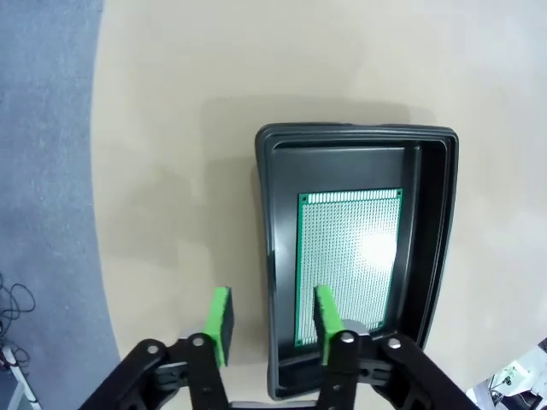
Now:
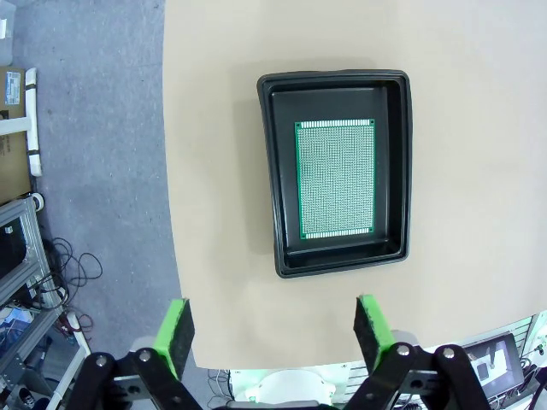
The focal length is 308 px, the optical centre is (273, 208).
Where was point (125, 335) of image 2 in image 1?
[63, 372]
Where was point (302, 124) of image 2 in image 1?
[309, 197]
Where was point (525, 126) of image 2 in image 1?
[537, 184]
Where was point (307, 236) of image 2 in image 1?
[304, 341]
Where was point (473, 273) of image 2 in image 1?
[470, 342]
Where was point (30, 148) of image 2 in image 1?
out of view
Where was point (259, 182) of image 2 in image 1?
[241, 280]
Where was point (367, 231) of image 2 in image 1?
[375, 326]
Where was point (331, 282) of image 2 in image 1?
hidden
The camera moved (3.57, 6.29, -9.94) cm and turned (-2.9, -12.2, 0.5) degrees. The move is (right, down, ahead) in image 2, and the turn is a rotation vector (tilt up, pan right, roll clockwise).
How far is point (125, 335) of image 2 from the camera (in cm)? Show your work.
In image 1: (63, 372)
Lens distortion: too large to triangulate
Estimated depth ≈ 141.9 cm
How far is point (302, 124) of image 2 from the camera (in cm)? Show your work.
In image 1: (309, 197)
Lens distortion: small
Corrected for the turn = (309, 197) rotated by (2.9, 12.2, -0.5) degrees = (378, 180)
Parallax in x = 378 - 302 = 76 px
Pixels from centre = 378 - 273 = 105 px
Depth = (focal length * move right - pixels from centre * move ahead) / parallax = (308 * 3.57 - 105 * (-9.94)) / 76 = (1099.56 - (-1043.7)) / 76 = 2143.26 / 76 = 28.2 cm
